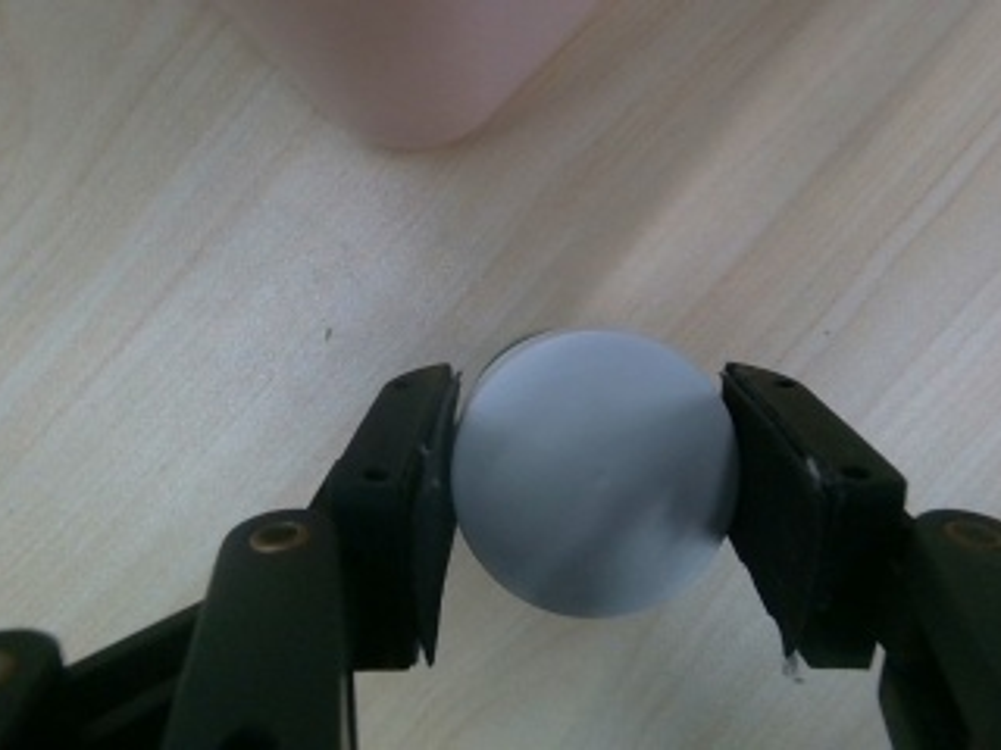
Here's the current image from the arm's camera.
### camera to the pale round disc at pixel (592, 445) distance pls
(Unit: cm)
Seen from the camera, the pale round disc at pixel (592, 445) lies at a depth of 9.2cm.

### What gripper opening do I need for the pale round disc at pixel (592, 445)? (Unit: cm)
The width of the pale round disc at pixel (592, 445) is 3.9cm.

